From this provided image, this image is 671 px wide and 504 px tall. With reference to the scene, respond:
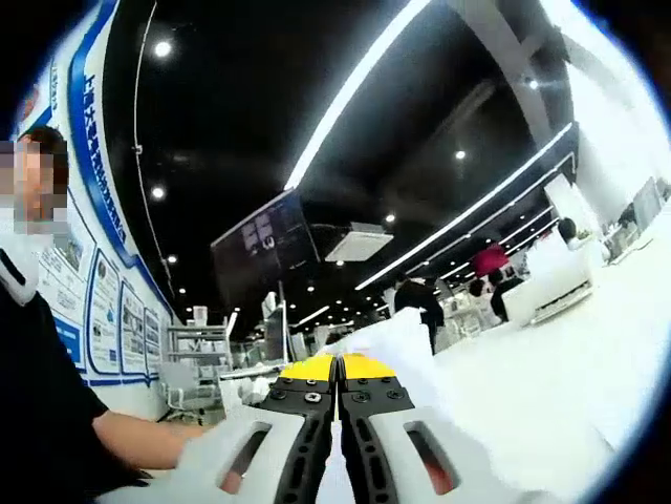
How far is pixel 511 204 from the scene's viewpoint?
3805 millimetres

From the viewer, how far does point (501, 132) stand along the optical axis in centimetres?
223.2

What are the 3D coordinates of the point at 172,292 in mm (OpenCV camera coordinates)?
(-3792, 861, 4066)

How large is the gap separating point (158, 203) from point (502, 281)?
14.108 feet

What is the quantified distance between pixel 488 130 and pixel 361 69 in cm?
228.2

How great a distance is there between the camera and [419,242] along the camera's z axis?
4501 mm

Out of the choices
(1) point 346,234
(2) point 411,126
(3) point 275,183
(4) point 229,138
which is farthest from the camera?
(1) point 346,234

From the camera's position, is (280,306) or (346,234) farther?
(346,234)

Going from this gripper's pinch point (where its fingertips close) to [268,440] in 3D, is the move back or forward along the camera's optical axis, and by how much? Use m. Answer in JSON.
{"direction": "back", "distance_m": 0.083}

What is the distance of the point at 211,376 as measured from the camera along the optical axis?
11.743 feet

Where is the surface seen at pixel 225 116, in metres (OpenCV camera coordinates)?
(-1.085, -1.376, 1.669)

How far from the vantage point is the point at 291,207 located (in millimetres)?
906

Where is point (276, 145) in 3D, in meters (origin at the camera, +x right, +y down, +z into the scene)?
(-0.650, -1.200, 2.146)

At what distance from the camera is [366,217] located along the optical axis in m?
3.540

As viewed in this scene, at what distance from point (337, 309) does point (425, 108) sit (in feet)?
16.292

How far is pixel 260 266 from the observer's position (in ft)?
3.115

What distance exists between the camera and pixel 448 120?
211.5 centimetres

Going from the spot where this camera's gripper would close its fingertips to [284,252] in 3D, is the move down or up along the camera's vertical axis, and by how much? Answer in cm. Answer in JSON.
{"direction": "up", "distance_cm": 6.7}

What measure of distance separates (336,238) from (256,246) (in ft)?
8.775

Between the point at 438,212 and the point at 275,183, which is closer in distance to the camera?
the point at 275,183

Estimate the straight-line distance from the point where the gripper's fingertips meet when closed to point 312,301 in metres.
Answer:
5.754

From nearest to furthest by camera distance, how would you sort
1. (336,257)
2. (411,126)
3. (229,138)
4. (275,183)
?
(229,138) < (411,126) < (275,183) < (336,257)

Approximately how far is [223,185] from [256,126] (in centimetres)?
87.6

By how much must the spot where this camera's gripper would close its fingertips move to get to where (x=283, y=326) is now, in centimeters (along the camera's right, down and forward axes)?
(-20.5, 20.6, 64.8)

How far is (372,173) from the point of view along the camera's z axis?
2.772 m

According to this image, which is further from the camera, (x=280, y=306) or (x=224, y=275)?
(x=224, y=275)

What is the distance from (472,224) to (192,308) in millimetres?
7363
